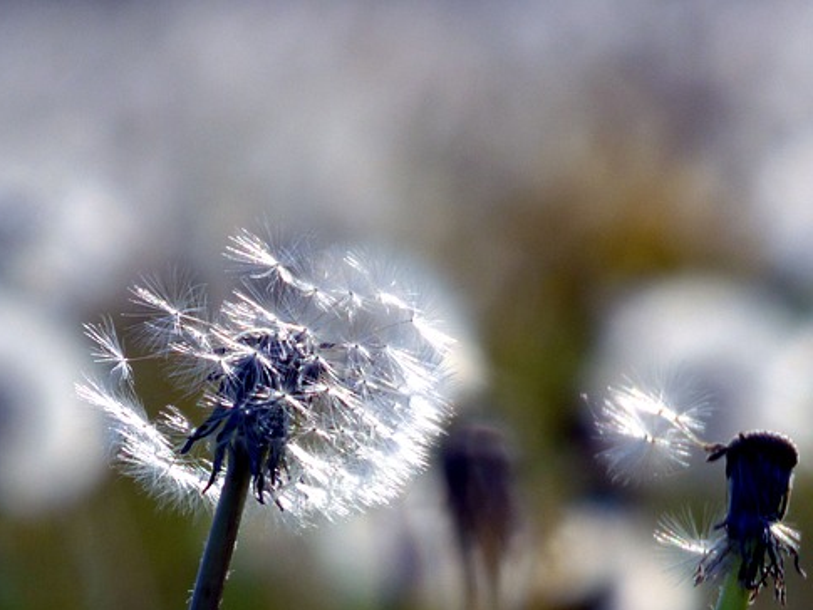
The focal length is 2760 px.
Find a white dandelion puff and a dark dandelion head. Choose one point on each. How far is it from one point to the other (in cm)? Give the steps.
White dandelion puff: at (284, 382), depth ≈ 28.6 cm
Dark dandelion head: at (758, 508), depth ≈ 27.8 cm
Offset across the image ≈ 4.9 cm
Depth offset = 28.6 - 27.8 = 0.8 cm
Distance = sqrt(offset across the image^2 + depth offset^2) = sqrt(4.9^2 + 0.8^2) = 5.0 cm
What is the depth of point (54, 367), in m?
0.573
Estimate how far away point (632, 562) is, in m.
0.501
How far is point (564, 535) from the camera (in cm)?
50.7
